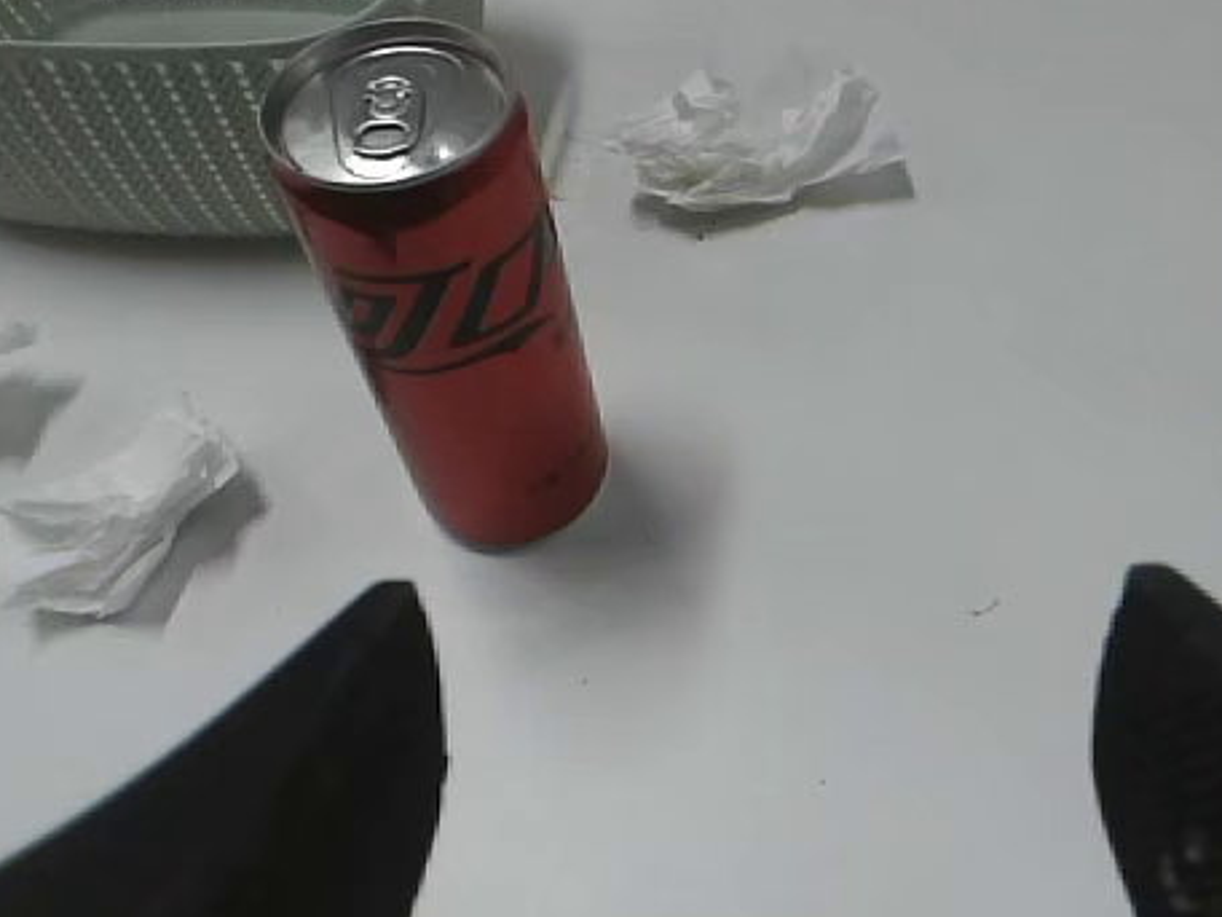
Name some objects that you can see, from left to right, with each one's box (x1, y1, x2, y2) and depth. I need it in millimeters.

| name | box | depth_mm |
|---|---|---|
| red soda can | [260, 19, 608, 547] | 279 |
| crumpled white tissue | [608, 67, 906, 212] | 445 |

